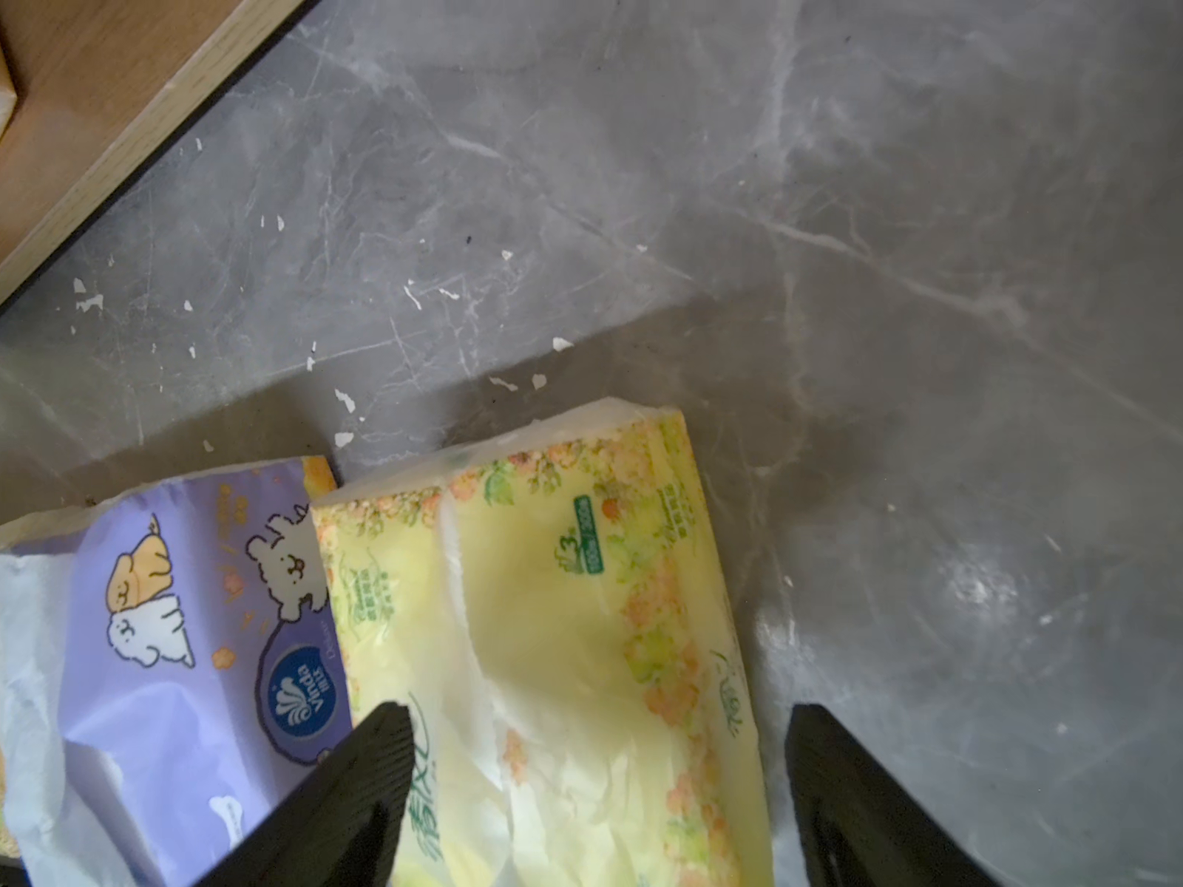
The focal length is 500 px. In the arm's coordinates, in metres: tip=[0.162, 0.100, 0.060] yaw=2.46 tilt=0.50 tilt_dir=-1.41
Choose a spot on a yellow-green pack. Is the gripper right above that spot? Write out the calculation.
Yellow-green pack: at (558, 614)
Going straight down, the gripper lands at: (594, 730)
Offset right in the image ≈ -0.009 m
Offset up in the image ≈ 0.020 m
Image right, in the arm's axes = (cos(yaw), sin(yaw)) = (cos(2.46), sin(2.46)) = (-0.777, 0.630)
Image up, in the arm's axes = (-sin(yaw), cos(yaw)) = (-0.630, -0.777)
Move = offset right · image right + offset up · image up = -0.009 · (-0.777, 0.630) + 0.020 · (-0.630, -0.777) = (-0.006, -0.021) m
Goal = tip + move = (0.162, 0.100) + (-0.006, -0.021) = (0.156, 0.079) m
Length of the move = √((-0.006)² + (-0.021)²) = 0.022 m
Lined up (within 0.02 m)? 0.022 ≥ 0.02, so no
